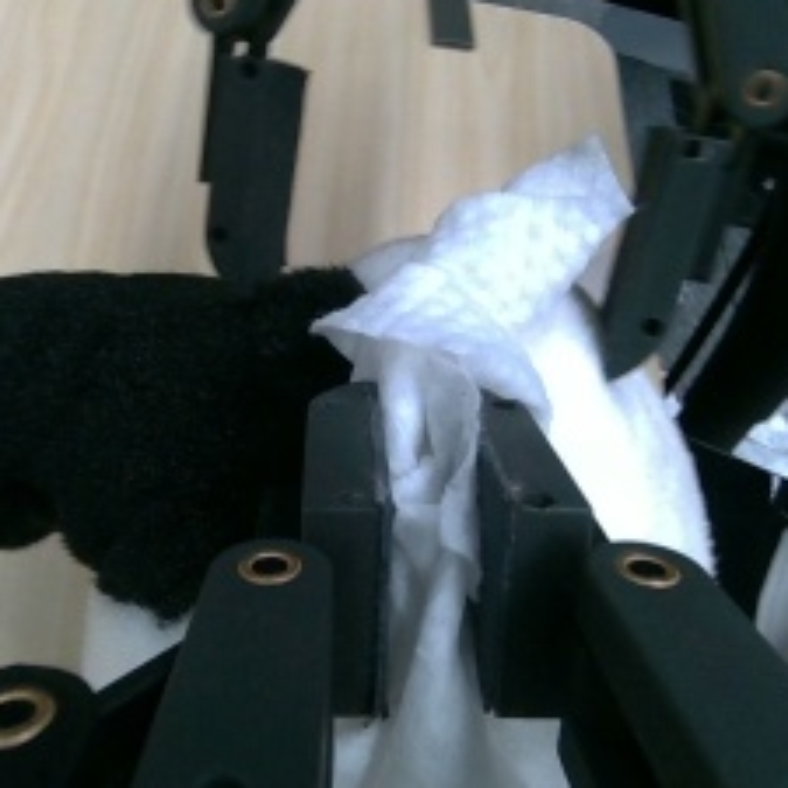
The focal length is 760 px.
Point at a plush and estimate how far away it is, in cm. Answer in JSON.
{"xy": [82, 408], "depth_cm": 10.2}
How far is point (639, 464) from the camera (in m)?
0.10
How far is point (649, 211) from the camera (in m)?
0.12
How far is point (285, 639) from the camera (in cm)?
6.0
